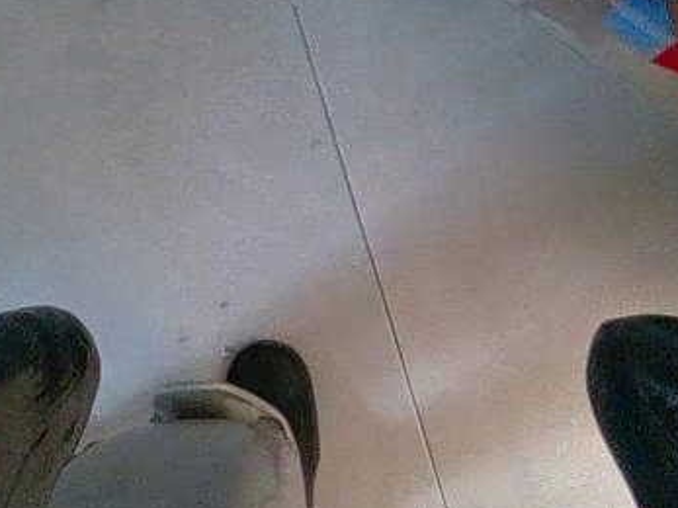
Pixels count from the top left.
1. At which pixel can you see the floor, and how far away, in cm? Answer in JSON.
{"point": [155, 79], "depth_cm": 61}
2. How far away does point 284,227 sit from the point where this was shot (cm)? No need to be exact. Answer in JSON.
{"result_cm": 62}
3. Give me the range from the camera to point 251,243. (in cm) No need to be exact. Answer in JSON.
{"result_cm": 62}
